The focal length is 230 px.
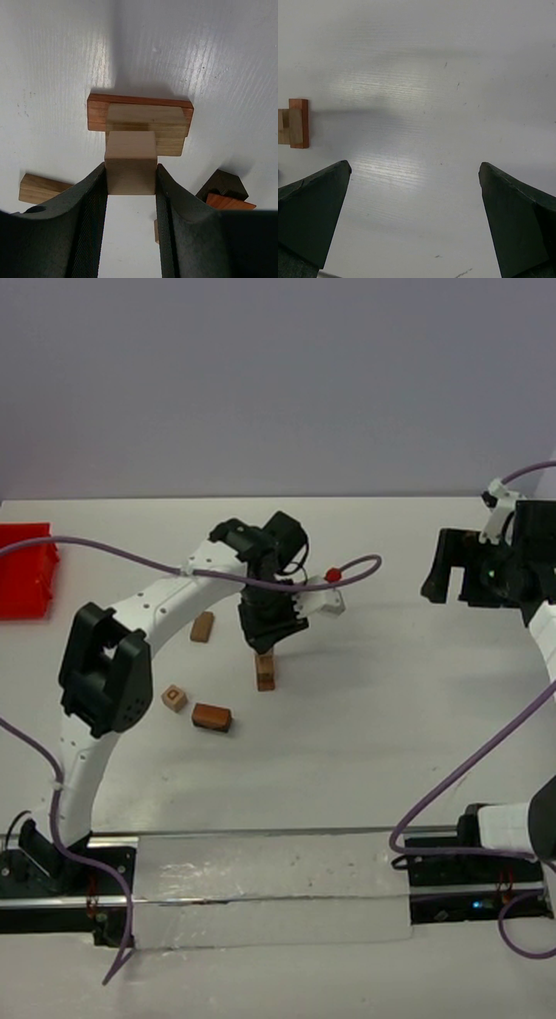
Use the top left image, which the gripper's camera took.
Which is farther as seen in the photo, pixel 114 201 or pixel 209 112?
pixel 114 201

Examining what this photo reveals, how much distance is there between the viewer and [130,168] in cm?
12.8

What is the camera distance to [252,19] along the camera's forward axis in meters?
0.16

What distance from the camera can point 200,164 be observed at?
0.793ft

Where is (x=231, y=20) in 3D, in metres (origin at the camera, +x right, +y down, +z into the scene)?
(0.067, -0.086, 0.164)

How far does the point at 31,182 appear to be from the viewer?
242 mm

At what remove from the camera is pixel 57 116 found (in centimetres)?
20.8

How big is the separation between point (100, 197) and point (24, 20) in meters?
0.14

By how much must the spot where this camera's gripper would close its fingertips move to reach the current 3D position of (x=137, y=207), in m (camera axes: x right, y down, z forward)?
(0.003, 0.067, 0.133)

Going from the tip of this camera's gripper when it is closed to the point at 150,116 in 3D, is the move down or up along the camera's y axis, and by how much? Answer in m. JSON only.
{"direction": "up", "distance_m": 0.035}

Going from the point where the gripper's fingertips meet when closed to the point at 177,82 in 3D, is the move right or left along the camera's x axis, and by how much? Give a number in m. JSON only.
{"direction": "right", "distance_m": 0.037}

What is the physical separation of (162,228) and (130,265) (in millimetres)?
311

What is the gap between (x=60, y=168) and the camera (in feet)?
0.80

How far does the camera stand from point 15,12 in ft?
0.53

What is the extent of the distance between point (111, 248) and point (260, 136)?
25.6 centimetres

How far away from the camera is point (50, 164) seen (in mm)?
241

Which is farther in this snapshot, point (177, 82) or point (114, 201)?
point (114, 201)

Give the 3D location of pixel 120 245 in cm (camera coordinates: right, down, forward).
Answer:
(-2.7, 15.7, 33.0)

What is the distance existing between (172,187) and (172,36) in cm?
12.0

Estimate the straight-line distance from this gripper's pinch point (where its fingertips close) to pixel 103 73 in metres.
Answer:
0.08

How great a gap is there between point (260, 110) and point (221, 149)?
5.1 cm

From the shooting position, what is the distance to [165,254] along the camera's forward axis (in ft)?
0.28

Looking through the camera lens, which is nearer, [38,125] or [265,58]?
[265,58]

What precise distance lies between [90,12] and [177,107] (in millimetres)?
95

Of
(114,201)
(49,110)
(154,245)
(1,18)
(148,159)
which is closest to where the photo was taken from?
(148,159)

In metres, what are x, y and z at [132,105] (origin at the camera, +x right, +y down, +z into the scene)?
(-0.005, -0.027, 0.183)

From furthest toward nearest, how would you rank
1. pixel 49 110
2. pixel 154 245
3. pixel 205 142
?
1. pixel 154 245
2. pixel 205 142
3. pixel 49 110
